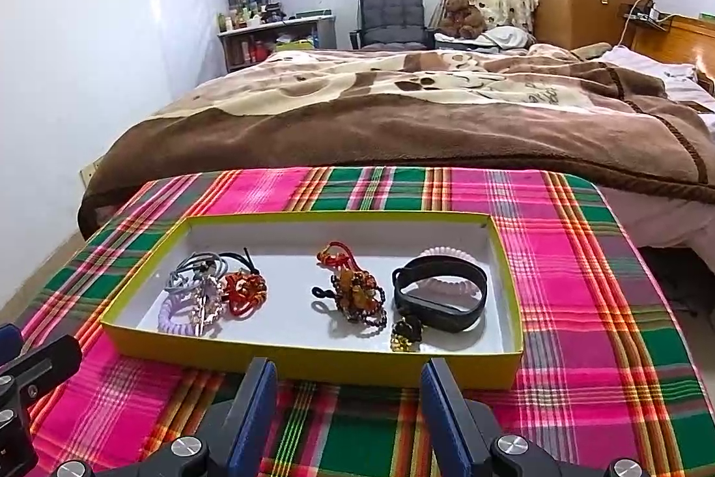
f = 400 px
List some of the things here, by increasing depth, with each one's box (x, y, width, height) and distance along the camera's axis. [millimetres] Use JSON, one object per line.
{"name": "black wristband", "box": [392, 255, 96, 78], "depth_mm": 250}
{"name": "yellow shallow box", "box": [101, 211, 422, 178], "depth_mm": 267}
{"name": "purple hair tie", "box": [158, 293, 37, 43], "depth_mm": 278}
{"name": "red beaded bracelet", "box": [223, 272, 44, 46], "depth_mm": 300}

